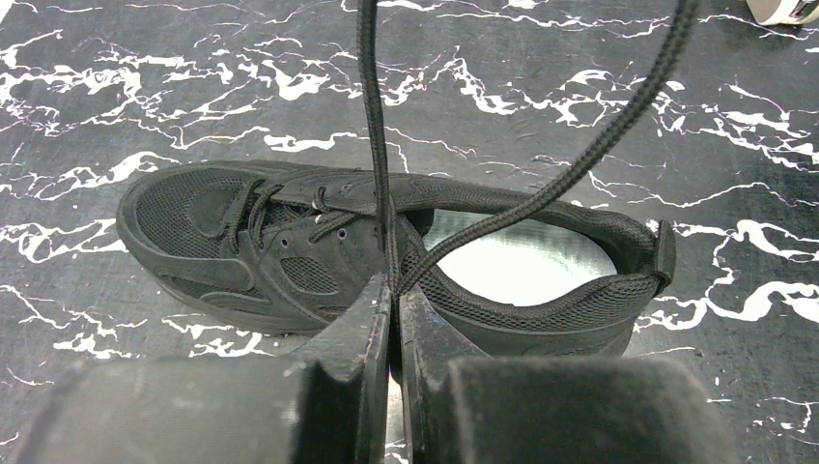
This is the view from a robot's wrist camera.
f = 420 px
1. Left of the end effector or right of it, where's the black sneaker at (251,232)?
left
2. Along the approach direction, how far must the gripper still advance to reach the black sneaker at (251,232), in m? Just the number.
0.045
